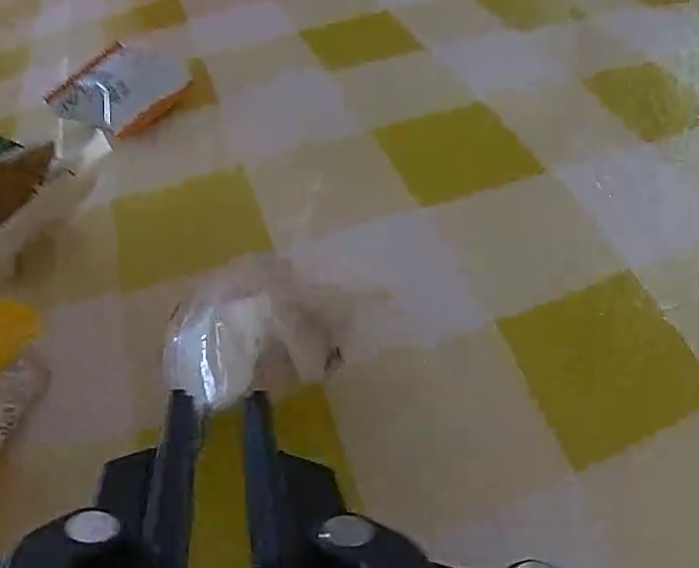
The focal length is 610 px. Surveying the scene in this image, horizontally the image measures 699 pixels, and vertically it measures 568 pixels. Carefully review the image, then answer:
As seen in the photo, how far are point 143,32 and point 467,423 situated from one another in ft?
1.042

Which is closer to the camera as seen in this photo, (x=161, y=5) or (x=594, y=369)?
(x=594, y=369)

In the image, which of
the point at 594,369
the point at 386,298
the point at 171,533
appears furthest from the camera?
the point at 386,298

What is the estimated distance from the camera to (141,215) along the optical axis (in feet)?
0.757

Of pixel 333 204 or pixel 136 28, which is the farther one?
pixel 136 28

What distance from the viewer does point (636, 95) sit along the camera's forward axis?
266 mm

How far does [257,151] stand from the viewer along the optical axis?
0.253 meters

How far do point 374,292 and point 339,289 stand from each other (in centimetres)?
1.2

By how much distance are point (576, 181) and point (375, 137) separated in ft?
0.282

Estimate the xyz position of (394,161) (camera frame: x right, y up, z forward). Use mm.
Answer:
(19, 49, 242)

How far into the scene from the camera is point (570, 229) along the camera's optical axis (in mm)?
211

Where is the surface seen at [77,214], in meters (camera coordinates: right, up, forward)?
(-0.112, 0.029, 0.233)

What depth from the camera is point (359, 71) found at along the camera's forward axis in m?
0.292

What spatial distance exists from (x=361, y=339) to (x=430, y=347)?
2.1 centimetres

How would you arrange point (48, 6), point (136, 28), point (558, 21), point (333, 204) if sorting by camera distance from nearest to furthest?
point (333, 204), point (558, 21), point (136, 28), point (48, 6)

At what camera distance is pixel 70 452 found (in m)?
0.162

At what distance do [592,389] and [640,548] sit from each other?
50 millimetres

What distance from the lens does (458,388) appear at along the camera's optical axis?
0.172 m

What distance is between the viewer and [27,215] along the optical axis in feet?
0.599

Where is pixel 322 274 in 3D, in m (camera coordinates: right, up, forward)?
(-0.009, 0.003, 0.204)

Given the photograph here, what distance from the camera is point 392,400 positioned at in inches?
6.73

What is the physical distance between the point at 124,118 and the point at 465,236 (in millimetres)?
162

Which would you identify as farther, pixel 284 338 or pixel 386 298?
pixel 386 298
